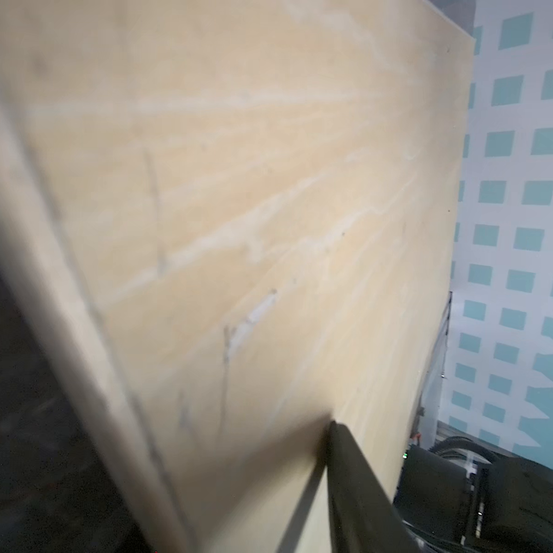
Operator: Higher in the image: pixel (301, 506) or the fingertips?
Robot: The fingertips.
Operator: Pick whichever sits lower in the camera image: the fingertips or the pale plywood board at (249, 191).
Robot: The fingertips.
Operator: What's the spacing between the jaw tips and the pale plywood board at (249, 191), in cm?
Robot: 7.7 cm.
